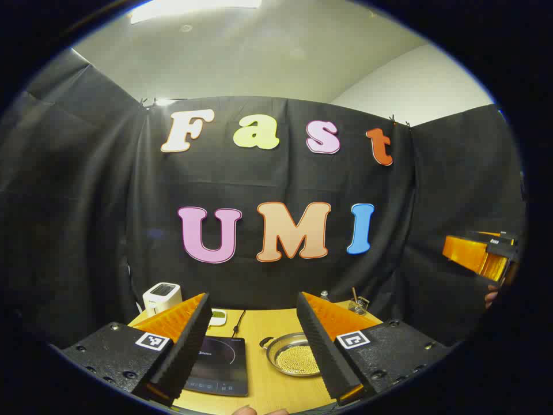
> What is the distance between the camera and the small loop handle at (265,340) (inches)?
About 17.9 inches.
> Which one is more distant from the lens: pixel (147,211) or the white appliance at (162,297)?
Pixel (147,211).
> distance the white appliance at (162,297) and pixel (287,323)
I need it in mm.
About 546 millimetres.
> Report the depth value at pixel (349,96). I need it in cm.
About 150.8 centimetres.
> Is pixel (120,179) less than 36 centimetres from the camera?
No.
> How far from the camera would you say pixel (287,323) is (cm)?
About 66.1 centimetres.
